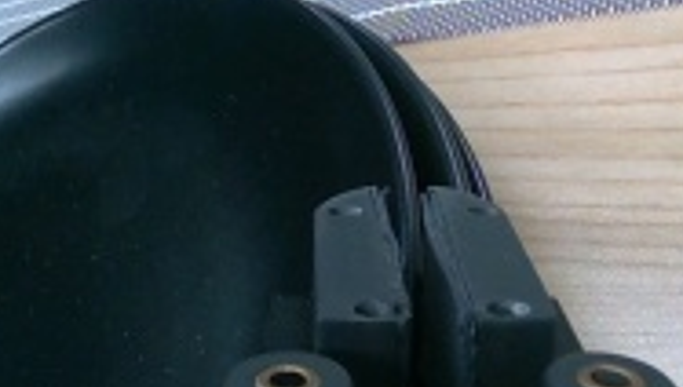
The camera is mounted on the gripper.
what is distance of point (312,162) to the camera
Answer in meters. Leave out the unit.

0.162

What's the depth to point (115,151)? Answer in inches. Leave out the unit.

8.2

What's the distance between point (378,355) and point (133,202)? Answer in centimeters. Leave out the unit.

13.4

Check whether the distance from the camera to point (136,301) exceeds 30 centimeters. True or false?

false

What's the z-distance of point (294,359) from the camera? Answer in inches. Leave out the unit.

2.9

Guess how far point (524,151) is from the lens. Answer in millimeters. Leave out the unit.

173

